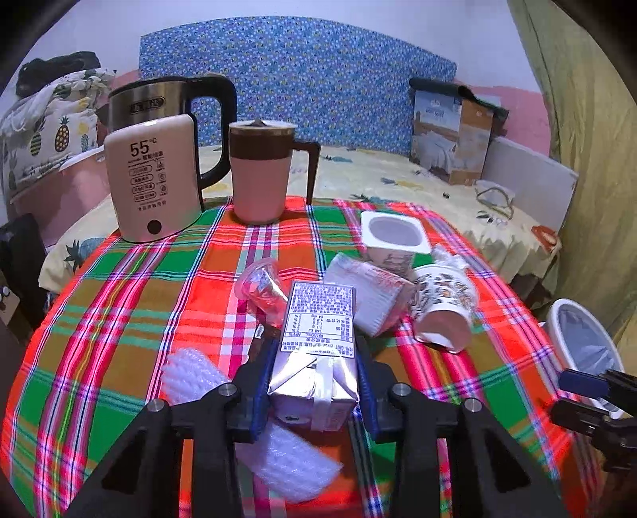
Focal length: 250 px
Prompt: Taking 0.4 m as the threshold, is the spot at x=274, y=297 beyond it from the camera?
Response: No.

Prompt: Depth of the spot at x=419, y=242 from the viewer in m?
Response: 0.204 m.

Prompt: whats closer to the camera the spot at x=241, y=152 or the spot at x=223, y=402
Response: The spot at x=223, y=402.

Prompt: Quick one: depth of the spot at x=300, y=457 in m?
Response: 0.089 m.

